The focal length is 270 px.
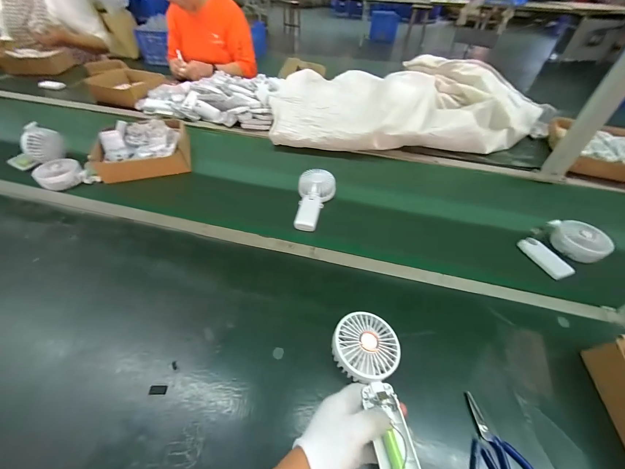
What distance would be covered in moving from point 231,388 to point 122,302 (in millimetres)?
247

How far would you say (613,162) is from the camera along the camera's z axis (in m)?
0.672

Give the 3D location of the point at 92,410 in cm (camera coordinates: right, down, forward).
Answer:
(-28.8, 23.1, 34.8)

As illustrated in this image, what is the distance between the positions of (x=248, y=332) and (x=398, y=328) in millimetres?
247

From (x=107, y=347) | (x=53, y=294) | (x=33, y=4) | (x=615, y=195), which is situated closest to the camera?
(x=107, y=347)

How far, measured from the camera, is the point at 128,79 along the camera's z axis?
3.471 feet

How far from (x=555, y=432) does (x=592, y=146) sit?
0.734 m

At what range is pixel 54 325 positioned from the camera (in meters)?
0.435

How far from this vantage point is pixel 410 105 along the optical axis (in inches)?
30.07

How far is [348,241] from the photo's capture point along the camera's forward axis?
0.729 meters

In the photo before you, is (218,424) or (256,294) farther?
(256,294)

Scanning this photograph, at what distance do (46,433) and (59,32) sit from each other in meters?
1.671

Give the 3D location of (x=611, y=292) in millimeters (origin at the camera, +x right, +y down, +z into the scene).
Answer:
(511, 98, 454)

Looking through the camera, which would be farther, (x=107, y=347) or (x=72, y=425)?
(x=107, y=347)

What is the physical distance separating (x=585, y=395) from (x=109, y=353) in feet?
2.272

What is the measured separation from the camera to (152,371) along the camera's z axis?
380 millimetres

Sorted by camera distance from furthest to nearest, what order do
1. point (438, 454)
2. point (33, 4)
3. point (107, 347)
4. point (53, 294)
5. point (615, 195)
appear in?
point (33, 4), point (615, 195), point (53, 294), point (107, 347), point (438, 454)

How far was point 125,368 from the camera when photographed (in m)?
0.383

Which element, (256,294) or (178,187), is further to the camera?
(178,187)

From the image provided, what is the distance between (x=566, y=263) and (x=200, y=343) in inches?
26.15

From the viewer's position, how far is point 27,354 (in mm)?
417

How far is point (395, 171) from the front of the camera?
2.813ft

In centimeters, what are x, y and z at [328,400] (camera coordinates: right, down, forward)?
(1.8, 19.8, 31.6)
